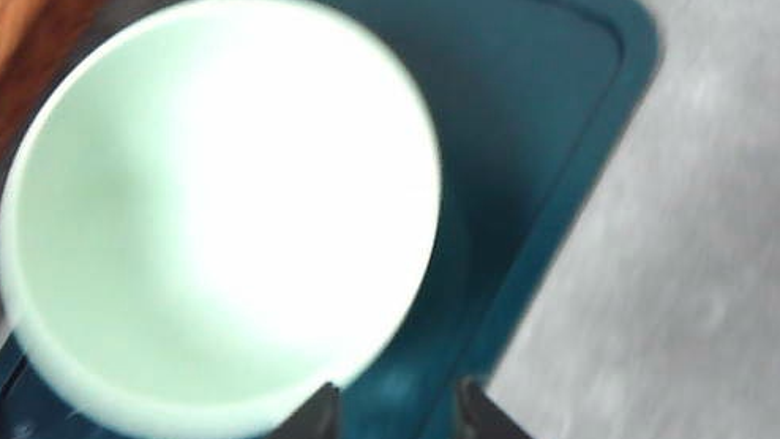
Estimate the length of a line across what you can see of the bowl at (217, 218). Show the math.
Physical size ≈ 13.6 cm
Edges: (15, 332), (422, 99)
Size in pixels = √((422 - 15)² + (332 - 99)²) = 469 px
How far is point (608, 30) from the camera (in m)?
0.26
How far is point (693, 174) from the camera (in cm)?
24.6
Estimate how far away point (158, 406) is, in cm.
20.4
